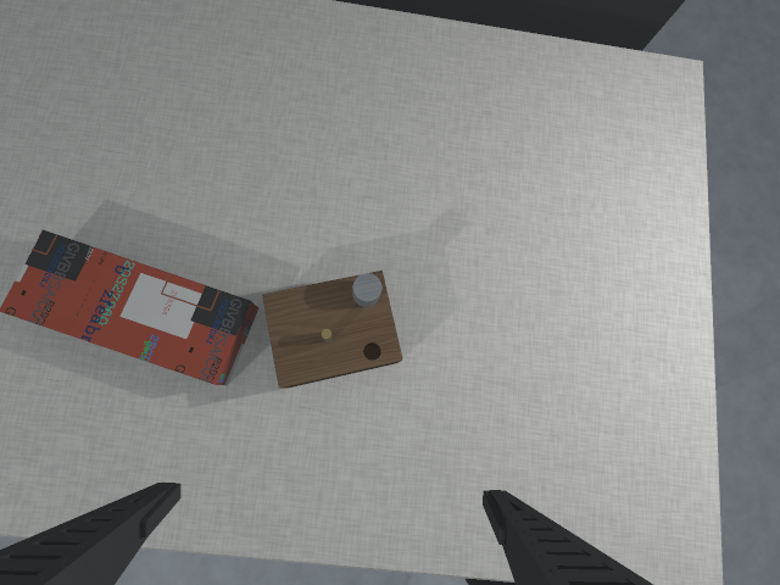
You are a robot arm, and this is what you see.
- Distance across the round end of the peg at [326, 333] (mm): 8
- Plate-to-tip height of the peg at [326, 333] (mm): 23
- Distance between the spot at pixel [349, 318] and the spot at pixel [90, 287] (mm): 227
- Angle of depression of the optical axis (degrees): 77
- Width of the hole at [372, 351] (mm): 15
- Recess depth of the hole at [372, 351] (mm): 25
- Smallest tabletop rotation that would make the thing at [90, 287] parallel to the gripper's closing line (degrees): 17
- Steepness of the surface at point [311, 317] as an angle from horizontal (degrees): 0
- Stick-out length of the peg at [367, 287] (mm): 27
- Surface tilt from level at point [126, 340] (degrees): 0
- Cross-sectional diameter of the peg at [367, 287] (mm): 24
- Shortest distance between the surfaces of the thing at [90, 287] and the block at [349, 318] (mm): 13
